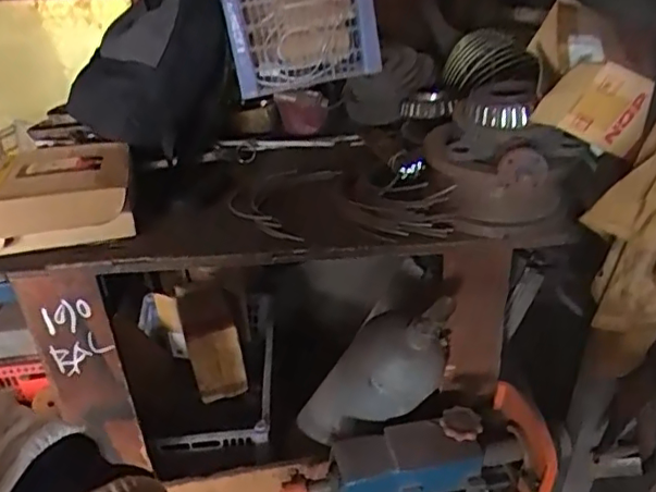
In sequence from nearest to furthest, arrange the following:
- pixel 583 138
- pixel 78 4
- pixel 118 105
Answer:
1. pixel 583 138
2. pixel 118 105
3. pixel 78 4

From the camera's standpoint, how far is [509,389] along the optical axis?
3.672ft

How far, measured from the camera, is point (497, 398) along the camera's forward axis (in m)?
1.138

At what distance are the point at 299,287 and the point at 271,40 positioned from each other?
2.435 ft

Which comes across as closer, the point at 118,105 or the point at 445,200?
the point at 445,200

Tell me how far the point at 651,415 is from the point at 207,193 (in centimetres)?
75.8

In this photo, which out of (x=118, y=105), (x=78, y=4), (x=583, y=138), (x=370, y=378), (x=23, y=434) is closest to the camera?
(x=23, y=434)

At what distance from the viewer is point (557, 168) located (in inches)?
33.94

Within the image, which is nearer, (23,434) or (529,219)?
(23,434)

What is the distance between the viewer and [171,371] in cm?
149.4

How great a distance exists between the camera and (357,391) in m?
1.079

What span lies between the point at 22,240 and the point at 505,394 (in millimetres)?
833

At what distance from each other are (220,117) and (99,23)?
0.686 m

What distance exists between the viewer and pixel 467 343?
4.004ft

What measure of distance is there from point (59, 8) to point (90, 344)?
105.3 cm

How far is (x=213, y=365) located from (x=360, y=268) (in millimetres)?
422

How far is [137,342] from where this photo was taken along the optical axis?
148.4cm

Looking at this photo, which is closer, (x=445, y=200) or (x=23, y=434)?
(x=23, y=434)

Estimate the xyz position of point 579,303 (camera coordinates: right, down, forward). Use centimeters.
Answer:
(54.6, 12.4, 136.3)

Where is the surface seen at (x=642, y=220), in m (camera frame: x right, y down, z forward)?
(0.343, -0.028, 0.685)

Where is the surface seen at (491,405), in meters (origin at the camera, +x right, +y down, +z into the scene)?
(0.299, 0.292, 1.151)

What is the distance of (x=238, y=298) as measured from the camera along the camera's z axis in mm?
1507

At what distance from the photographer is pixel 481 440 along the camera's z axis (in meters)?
1.021
